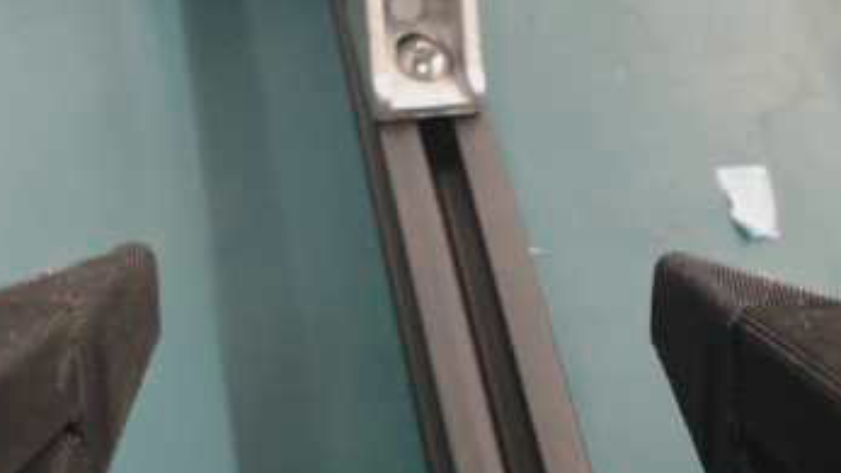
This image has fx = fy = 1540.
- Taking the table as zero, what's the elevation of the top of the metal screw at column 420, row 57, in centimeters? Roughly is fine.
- It reaches 4 centimetres.
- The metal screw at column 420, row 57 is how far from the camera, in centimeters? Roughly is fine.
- It's about 26 centimetres away.
